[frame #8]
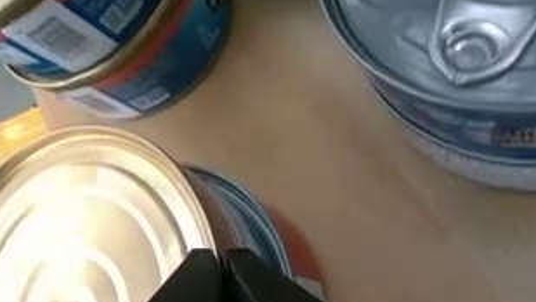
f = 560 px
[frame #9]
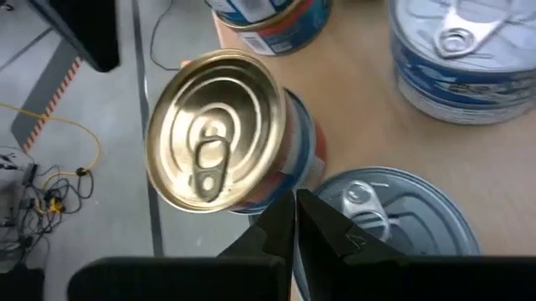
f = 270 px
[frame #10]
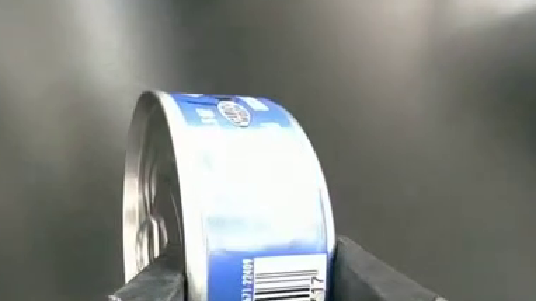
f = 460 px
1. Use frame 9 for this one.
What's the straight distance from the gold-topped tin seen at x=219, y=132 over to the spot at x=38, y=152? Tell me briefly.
Looks like 270.2 cm.
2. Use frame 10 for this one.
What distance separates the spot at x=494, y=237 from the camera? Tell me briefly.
Looks like 17.0 cm.
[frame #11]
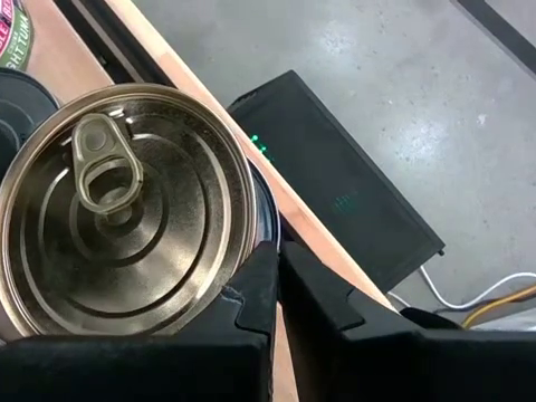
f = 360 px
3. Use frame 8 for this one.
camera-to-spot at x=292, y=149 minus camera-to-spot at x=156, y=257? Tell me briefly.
7.5 cm behind.
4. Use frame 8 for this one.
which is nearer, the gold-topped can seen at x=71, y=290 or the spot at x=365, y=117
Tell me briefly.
I'd say the gold-topped can seen at x=71, y=290.
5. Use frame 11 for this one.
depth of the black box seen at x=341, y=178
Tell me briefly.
Its depth is about 62.7 cm.
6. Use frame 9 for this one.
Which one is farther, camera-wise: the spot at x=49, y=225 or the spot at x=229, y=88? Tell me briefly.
The spot at x=49, y=225, I'd say.
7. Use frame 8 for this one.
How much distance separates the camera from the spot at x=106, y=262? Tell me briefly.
Its depth is about 12.0 cm.
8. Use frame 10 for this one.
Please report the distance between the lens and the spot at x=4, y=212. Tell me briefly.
Maybe 19.1 cm.
